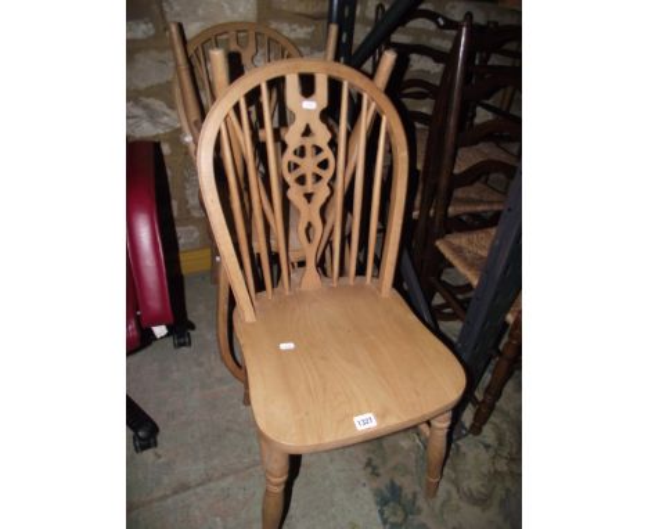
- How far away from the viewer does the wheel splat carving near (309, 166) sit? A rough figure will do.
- In this image, the depth of the wheel splat carving near (309, 166) is roughly 89cm.
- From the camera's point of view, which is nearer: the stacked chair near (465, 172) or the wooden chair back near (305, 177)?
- When the stacked chair near (465, 172) and the wooden chair back near (305, 177) are compared by distance to the camera, the closer is the wooden chair back.
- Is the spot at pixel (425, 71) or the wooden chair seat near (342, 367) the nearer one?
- Of the spot at pixel (425, 71) and the wooden chair seat near (342, 367), the one in front from the camera's view is the wooden chair seat near (342, 367).
